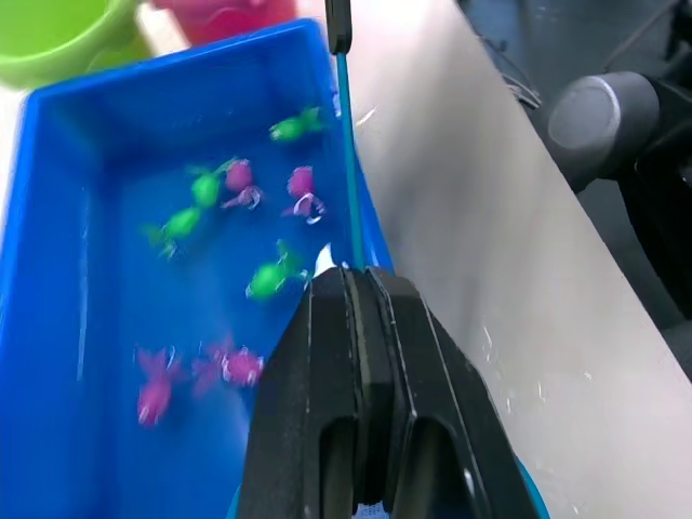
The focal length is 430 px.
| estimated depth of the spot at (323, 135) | 29.2 cm |
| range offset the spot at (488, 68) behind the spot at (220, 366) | 12.0 cm |
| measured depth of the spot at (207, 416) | 21.8 cm |
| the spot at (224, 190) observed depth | 27.7 cm |
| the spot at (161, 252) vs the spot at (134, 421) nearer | the spot at (134, 421) |
